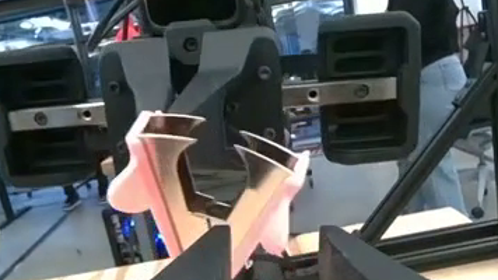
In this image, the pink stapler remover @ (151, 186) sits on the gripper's left.
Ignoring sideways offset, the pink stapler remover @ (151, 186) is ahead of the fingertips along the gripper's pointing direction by 1 cm.
